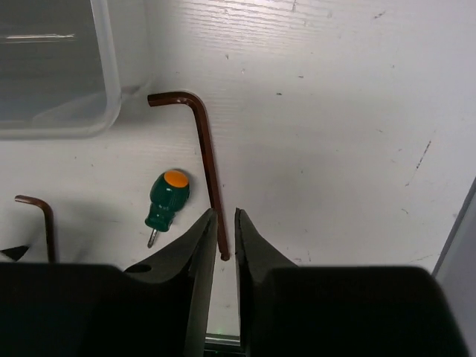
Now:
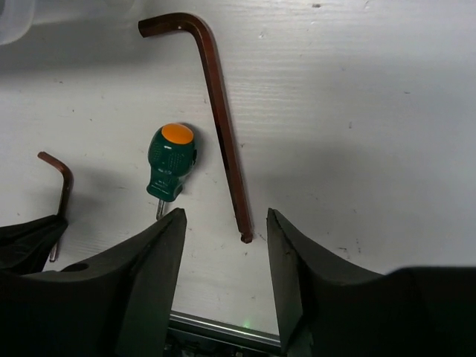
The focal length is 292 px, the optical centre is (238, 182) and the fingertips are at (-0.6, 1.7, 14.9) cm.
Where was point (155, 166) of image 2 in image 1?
[156, 203]
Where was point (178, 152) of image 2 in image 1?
[177, 192]
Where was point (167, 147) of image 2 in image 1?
[168, 189]
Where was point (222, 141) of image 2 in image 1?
[210, 183]
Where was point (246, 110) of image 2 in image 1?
[228, 160]
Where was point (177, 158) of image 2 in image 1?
[175, 197]
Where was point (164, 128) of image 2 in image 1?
[166, 174]
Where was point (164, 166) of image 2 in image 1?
[164, 204]
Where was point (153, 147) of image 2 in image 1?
[156, 189]
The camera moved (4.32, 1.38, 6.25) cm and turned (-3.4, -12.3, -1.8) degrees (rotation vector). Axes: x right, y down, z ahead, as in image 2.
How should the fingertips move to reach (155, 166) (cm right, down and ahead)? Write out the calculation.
In image 1: (156, 203)
Lens distortion: small
Corrected for the turn = (156, 203) rotated by (3.4, 12.3, 1.8) degrees = (221, 184)
Parallax in x = 221 - 155 = 66 px
Pixels from centre = 221 - 238 = -17 px
Depth = (focal length * move right - pixels from centre * move ahead) / parallax = (292 * 4.32 - (-17) * 6.25) / 66 = (1261.44 - (-106.25)) / 66 = 1367.69 / 66 = 20.7 cm
Right of the camera = (x - centre x) * depth / focal length = (155 - 238) * 20.7 / 292 = -5.9 cm
Down from the camera = (y - centre y) * depth / focal length = (166 - 182) * 20.7 / 292 = -1.1 cm
Offset = (right, down, depth) - fingertips = (-5.9, -1.1, 20.7) - (-0.6, 1.7, 14.9) = (-5.3, -2.8, 5.8) cm
Between the fingers? no
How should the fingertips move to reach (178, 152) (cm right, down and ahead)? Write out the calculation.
In image 1: (177, 192)
Lens distortion: small
Corrected for the turn = (177, 192) rotated by (3.4, 12.3, 1.8) degrees = (241, 174)
Parallax in x = 241 - 178 = 63 px
Pixels from centre = 241 - 238 = 3 px
Depth = (focal length * move right - pixels from centre * move ahead) / parallax = (292 * 4.32 - 3 * 6.25) / 63 = (1261.44 - 18.75) / 63 = 1242.69 / 63 = 19.7 cm
Right of the camera = (x - centre x) * depth / focal length = (178 - 238) * 19.7 / 292 = -4.0 cm
Down from the camera = (y - centre y) * depth / focal length = (152 - 182) * 19.7 / 292 = -2.0 cm
Offset = (right, down, depth) - fingertips = (-4.0, -2.0, 19.7) - (-0.6, 1.7, 14.9) = (-3.4, -3.7, 4.8) cm
Between the fingers? no
